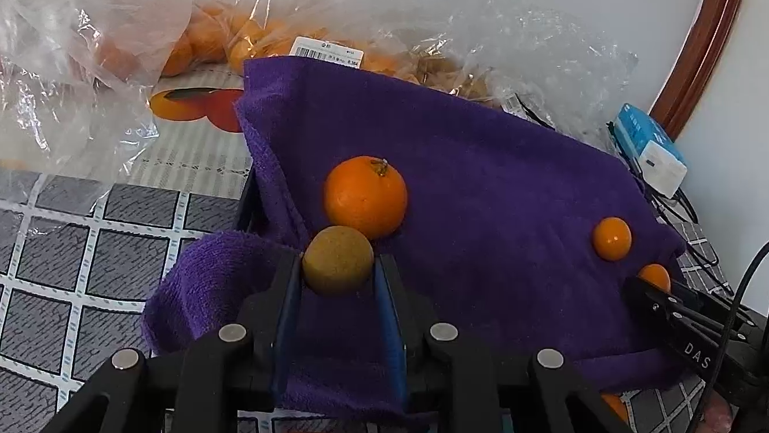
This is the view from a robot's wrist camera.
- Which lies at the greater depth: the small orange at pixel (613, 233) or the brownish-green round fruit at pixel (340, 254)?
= small orange
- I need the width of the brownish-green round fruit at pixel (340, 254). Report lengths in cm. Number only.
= 2.3
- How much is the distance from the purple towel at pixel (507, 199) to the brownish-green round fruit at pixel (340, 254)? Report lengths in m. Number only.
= 0.168
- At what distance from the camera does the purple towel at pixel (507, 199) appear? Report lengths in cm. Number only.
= 23.0
